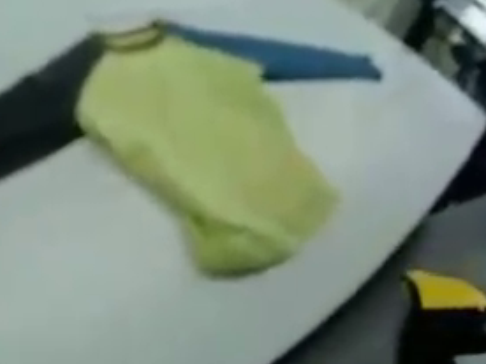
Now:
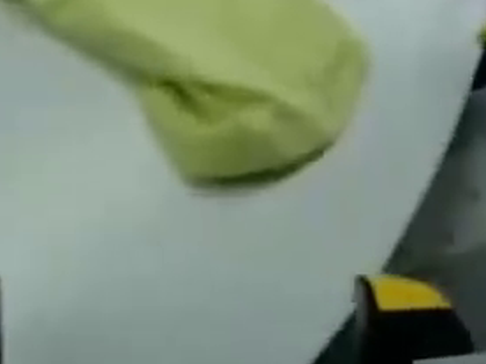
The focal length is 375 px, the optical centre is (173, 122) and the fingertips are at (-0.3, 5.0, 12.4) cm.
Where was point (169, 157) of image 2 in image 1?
[189, 259]
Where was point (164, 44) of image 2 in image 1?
[193, 193]
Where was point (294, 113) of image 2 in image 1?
[265, 239]
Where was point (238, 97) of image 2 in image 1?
[231, 229]
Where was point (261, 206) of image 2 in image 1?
[237, 293]
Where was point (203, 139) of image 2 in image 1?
[208, 250]
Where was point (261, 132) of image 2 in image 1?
[241, 250]
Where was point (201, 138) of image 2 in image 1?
[207, 249]
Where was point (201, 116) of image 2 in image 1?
[208, 237]
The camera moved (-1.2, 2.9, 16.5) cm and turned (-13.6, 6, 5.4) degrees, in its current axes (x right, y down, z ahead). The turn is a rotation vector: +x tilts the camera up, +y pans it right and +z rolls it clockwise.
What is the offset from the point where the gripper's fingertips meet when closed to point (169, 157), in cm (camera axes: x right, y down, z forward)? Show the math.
Match in image 1: (189, 259)
Lens distortion: too large to triangulate
Depth by eye ≈ 19.8 cm
Right of the camera = (x - centre x) × depth / focal length = (169 - 173) × 19.8 / 375 = -0.2 cm
Down from the camera = (y - centre y) × depth / focal length = (157 - 122) × 19.8 / 375 = 1.8 cm
From the fingertips = (right, down, depth) - fingertips = (-0.2, 1.8, 19.8) - (-0.3, 5.0, 12.4) = (0.1, -3.2, 7.4) cm
If I closed now, would that point be between the fingertips? no
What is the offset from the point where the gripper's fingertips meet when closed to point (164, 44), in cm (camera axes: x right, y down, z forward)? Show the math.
Match in image 1: (193, 193)
Lens distortion: small
Without the rotation = (193, 193) rotated by (13.6, -6, -5.4) degrees = (156, 103)
Shift in y = 103 - 44 = 59 px
Pixels from centre = 103 - 122 = -19 px
Depth = (focal length × move down - pixels from centre × move ahead) / shift = (375 × 2.9 - (-19) × 16.5) / 59 = (1087.5 - (-313.5)) / 59 = 1401 / 59 = 23.7 cm
Right of the camera = (x - centre x) × depth / focal length = (164 - 173) × 23.7 / 375 = -0.6 cm
Down from the camera = (y - centre y) × depth / focal length = (44 - 122) × 23.7 / 375 = -4.9 cm
From the fingertips = (right, down, depth) - fingertips = (-0.6, -4.9, 23.7) - (-0.3, 5.0, 12.4) = (-0.3, -9.9, 11.3) cm
If I closed now, would that point be between the fingertips? no
